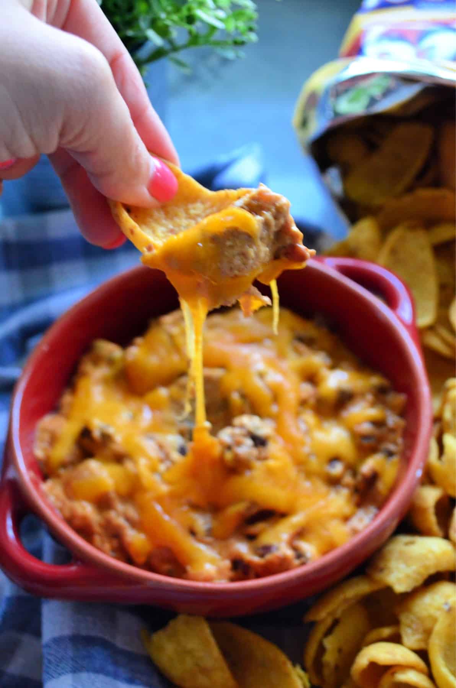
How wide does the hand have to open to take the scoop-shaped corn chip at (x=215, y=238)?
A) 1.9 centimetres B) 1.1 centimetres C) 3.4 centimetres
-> C) 3.4 centimetres
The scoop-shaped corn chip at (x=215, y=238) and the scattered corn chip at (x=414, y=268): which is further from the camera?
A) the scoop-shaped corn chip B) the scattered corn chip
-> B) the scattered corn chip
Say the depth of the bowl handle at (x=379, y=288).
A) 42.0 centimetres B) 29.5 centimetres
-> A) 42.0 centimetres
